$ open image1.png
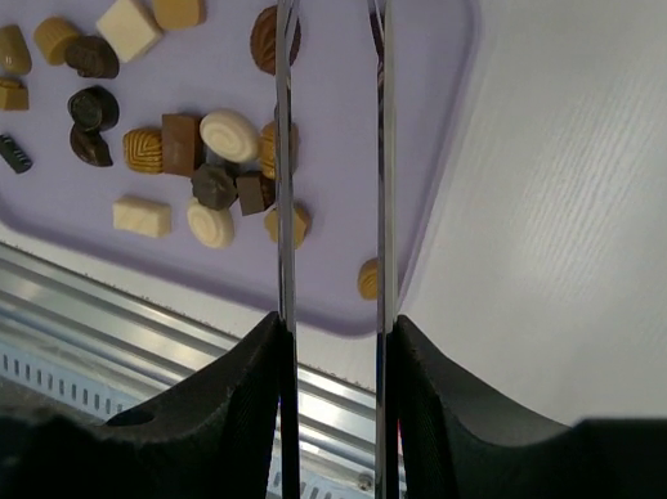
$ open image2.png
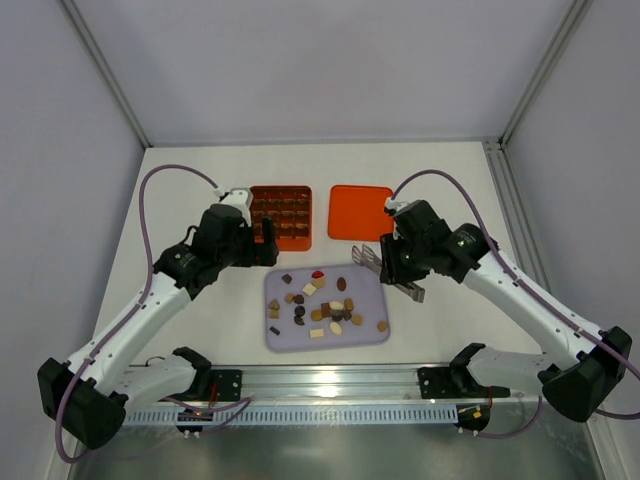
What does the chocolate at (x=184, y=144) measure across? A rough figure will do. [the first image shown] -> About 24 mm, judging by the image.
